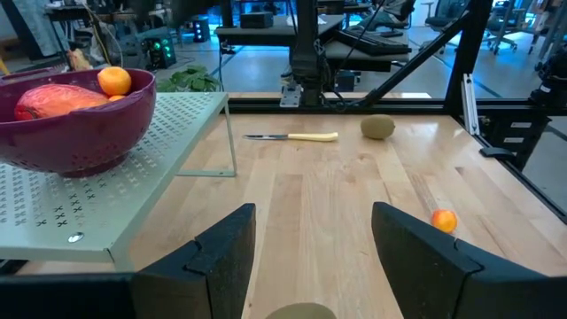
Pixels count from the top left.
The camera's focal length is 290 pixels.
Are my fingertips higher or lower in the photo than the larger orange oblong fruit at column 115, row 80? lower
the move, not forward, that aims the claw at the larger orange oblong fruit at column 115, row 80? left by 7.3 in; up by 1.4 in
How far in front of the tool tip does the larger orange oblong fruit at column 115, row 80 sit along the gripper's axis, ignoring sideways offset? 8.1 in
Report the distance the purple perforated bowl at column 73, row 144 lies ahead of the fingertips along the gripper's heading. 4.2 in
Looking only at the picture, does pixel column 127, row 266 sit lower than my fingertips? yes
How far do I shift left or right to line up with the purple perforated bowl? left by 6.6 in
